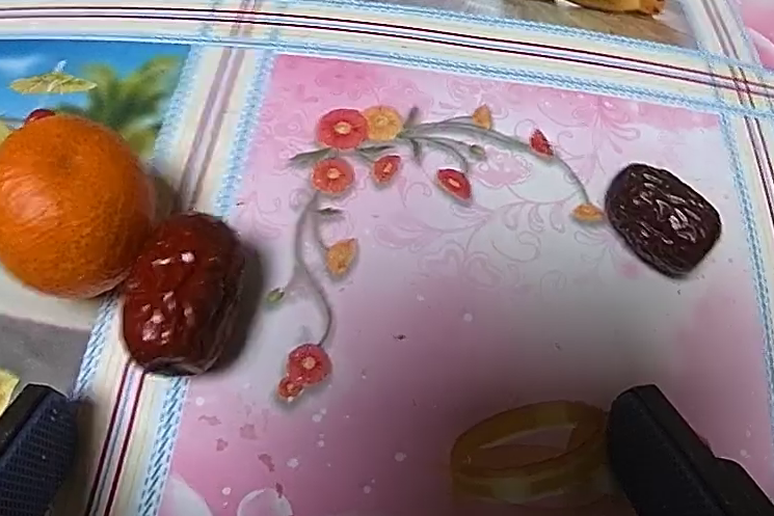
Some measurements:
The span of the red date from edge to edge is 2 cm.
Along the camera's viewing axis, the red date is 11 cm out.
